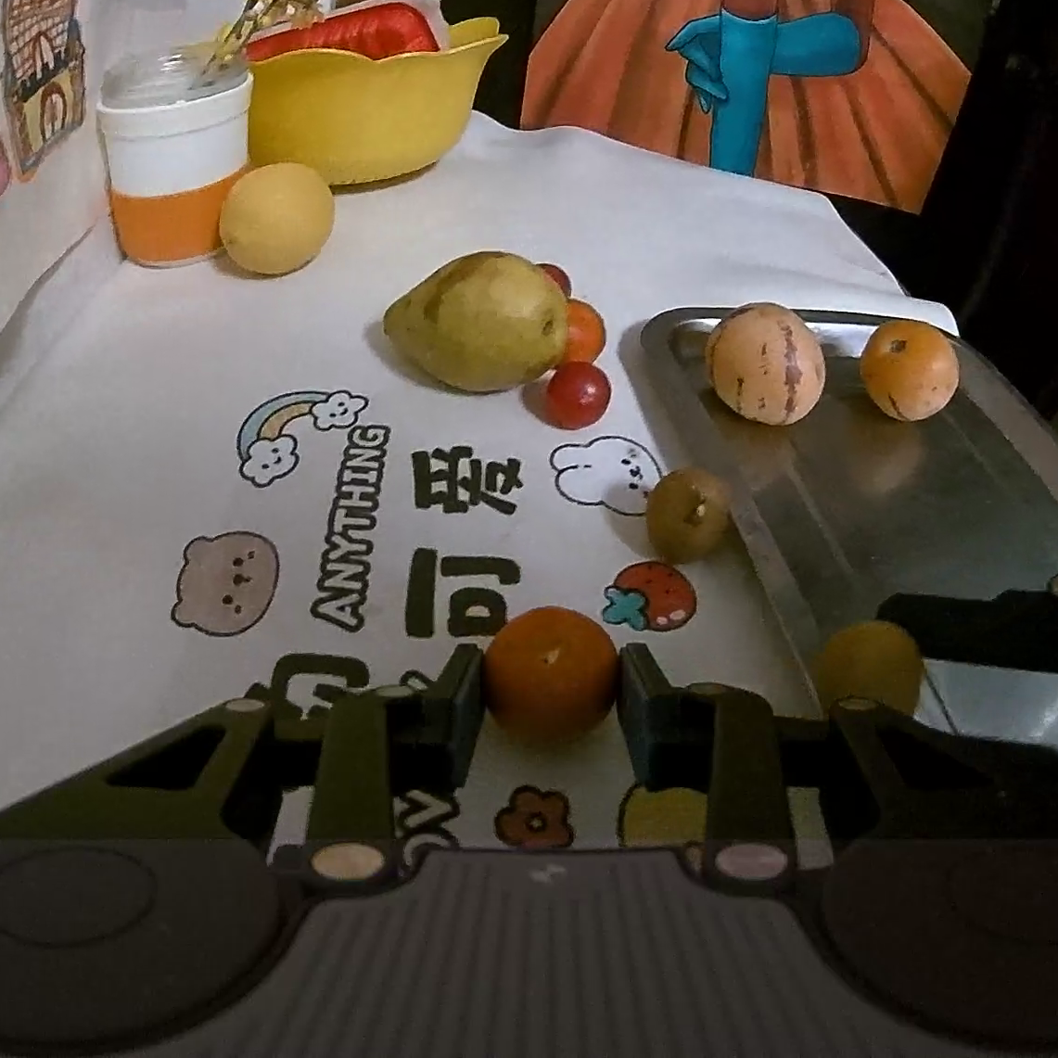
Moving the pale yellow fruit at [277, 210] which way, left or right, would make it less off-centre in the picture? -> right
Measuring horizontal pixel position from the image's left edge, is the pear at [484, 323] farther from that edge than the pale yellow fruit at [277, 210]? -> yes
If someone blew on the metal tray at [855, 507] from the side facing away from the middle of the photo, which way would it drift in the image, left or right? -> left
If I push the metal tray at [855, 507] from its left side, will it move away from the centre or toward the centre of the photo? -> away from the centre
